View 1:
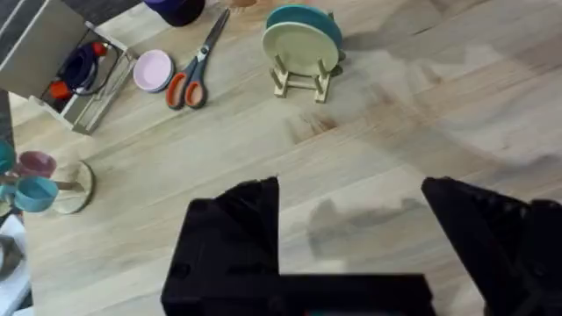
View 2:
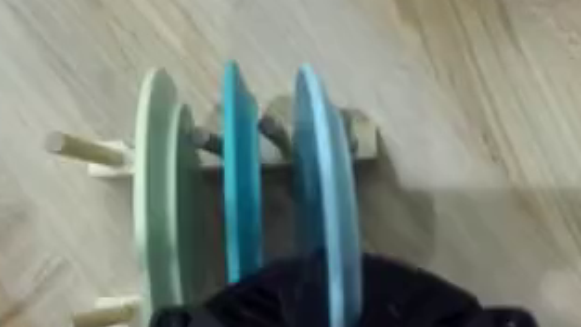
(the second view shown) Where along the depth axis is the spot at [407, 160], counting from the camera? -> 30.2 cm from the camera.
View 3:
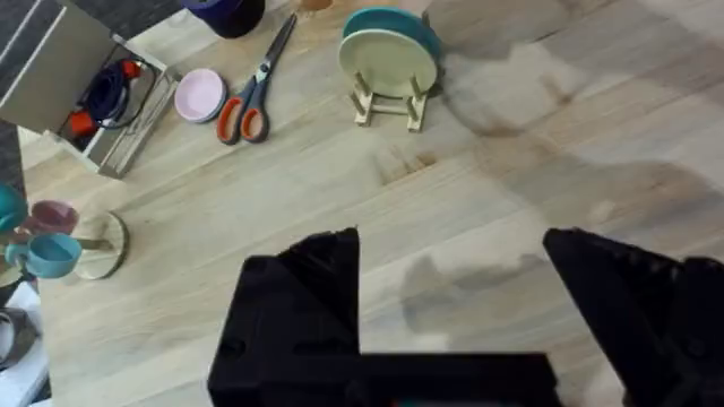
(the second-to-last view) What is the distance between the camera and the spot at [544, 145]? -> It's about 29.5 cm away.
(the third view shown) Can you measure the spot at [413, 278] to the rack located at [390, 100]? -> About 22.8 cm, straight-line.
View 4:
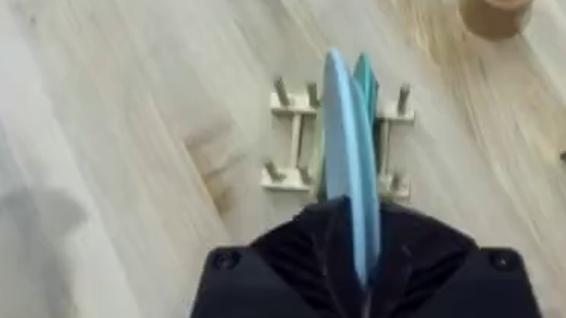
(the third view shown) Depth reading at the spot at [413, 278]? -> About 48.1 cm.
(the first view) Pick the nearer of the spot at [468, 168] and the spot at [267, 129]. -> The spot at [468, 168] sits closer.
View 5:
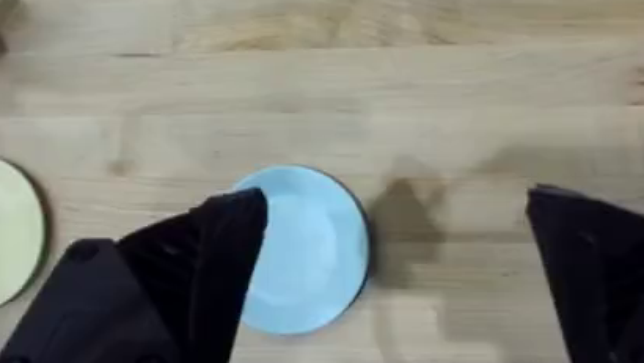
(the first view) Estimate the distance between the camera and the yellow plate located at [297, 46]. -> The camera is 46.5 cm from the yellow plate located at [297, 46].
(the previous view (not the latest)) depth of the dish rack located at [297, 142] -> It's 49.0 cm away.
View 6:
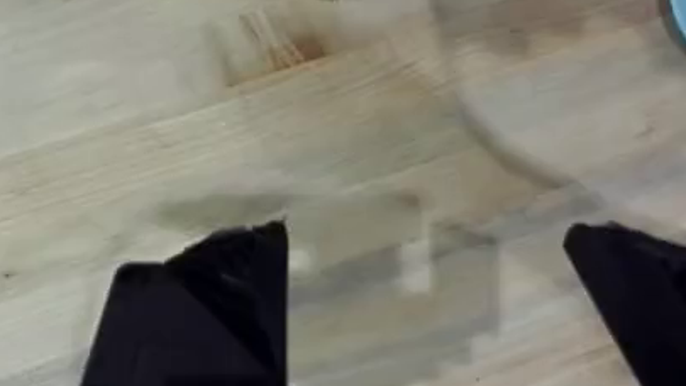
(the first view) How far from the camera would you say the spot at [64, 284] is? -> Estimated at 57.6 cm.
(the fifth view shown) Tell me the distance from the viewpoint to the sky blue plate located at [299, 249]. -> Its depth is about 40.2 cm.
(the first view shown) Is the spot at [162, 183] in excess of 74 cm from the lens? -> nope
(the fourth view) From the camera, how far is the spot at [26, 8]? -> Close to 56.6 cm.
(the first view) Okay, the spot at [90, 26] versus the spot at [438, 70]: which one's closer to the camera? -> The spot at [438, 70] sits closer.
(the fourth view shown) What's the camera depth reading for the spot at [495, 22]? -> 47.2 cm.
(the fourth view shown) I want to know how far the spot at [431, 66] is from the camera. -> Maybe 50.1 cm.
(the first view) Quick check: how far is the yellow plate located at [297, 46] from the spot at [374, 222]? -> Looks like 27.7 cm.
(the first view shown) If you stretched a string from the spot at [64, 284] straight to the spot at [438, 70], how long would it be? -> Roughly 72.6 cm.
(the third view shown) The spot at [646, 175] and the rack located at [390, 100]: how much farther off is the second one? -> by 9.4 cm
